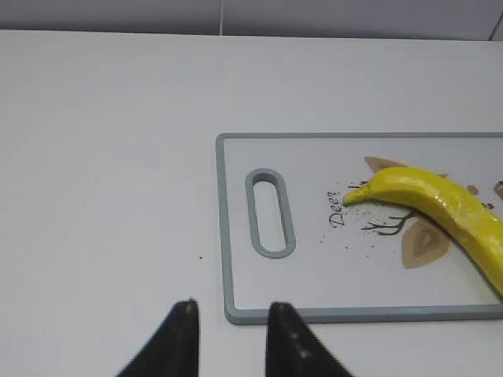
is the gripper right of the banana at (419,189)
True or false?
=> False.
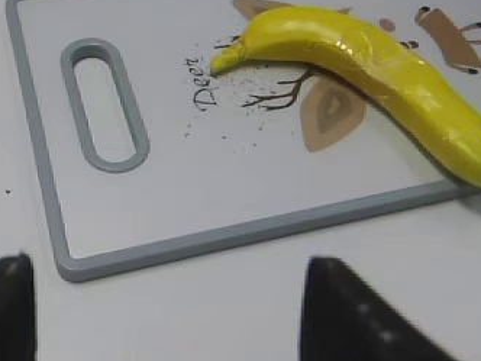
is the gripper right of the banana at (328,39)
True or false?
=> False.
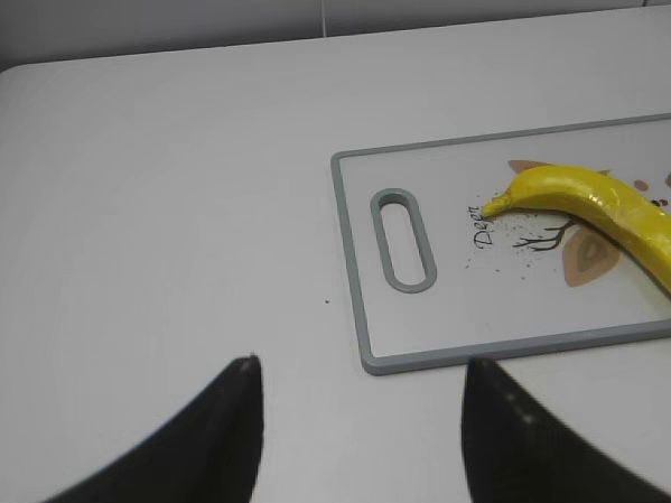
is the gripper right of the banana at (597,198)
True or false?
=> False.
